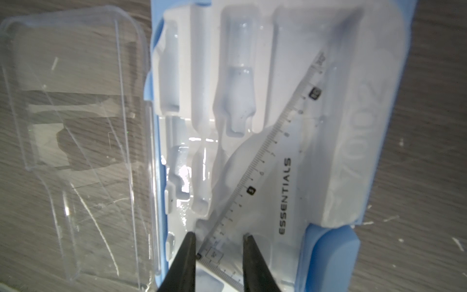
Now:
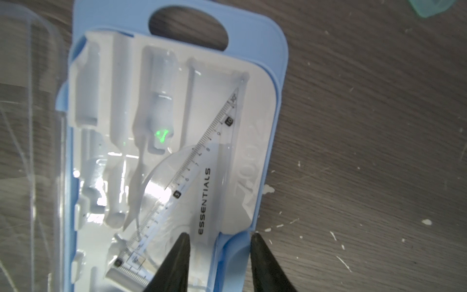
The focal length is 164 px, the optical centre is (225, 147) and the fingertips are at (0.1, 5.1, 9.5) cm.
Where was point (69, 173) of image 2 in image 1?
[158, 160]
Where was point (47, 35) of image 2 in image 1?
[135, 35]
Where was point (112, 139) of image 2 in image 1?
[193, 123]
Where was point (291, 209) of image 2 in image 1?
[386, 203]
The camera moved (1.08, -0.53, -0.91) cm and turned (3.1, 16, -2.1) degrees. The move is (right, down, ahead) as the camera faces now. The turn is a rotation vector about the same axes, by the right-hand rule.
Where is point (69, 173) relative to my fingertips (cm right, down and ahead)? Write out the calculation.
In image 1: (158, 160)
Lens distortion: small, but non-square pixels can throw off triangulation
Estimated depth ≈ 8.8 cm
Right of the camera = (x - centre x) × depth / focal length = (69 - 225) × 8.8 / 164 = -8.4 cm
Down from the camera = (y - centre y) × depth / focal length = (173 - 147) × 8.8 / 164 = 1.4 cm
Offset = (right, down, depth) - fingertips = (-8.4, 1.4, 8.8) - (0.1, 5.1, 9.5) = (-8.5, -3.7, -0.7) cm
Would the fingertips close on that exact spot? no
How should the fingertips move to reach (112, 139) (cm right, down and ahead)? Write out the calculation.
In image 1: (193, 123)
Lens distortion: small, but non-square pixels can throw off triangulation
Estimated depth ≈ 7.7 cm
Right of the camera = (x - centre x) × depth / focal length = (112 - 225) × 7.7 / 164 = -5.3 cm
Down from the camera = (y - centre y) × depth / focal length = (139 - 147) × 7.7 / 164 = -0.4 cm
Offset = (right, down, depth) - fingertips = (-5.3, -0.4, 7.7) - (0.1, 5.1, 9.5) = (-5.4, -5.5, -1.8) cm
Would the fingertips close on that exact spot? no
